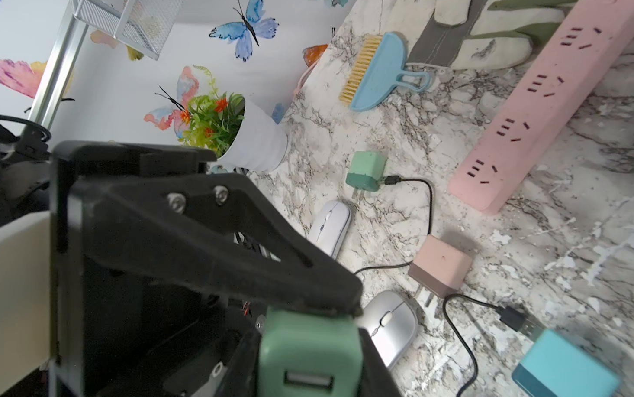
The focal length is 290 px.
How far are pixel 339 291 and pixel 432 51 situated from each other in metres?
0.395

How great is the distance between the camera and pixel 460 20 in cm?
36.5

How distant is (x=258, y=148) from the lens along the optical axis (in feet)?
1.762

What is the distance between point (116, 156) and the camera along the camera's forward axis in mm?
91

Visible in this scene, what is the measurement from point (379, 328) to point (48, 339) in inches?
11.00

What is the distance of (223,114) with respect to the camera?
49.6cm

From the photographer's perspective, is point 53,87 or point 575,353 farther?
point 53,87

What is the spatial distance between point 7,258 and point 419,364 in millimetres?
319

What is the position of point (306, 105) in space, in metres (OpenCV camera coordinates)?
(-0.023, -0.177, 0.579)

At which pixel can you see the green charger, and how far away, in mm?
[307,353], 72 mm

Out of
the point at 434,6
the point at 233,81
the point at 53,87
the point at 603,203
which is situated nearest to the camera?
the point at 603,203

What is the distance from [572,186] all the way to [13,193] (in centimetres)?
37.3

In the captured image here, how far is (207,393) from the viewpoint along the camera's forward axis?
0.117 metres

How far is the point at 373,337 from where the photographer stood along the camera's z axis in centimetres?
31.3

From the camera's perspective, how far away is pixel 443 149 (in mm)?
342

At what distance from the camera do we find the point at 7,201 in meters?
0.122

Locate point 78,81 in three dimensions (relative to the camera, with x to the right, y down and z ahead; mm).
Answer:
(-452, -206, 508)

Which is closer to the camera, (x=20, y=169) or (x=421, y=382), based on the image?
(x=20, y=169)
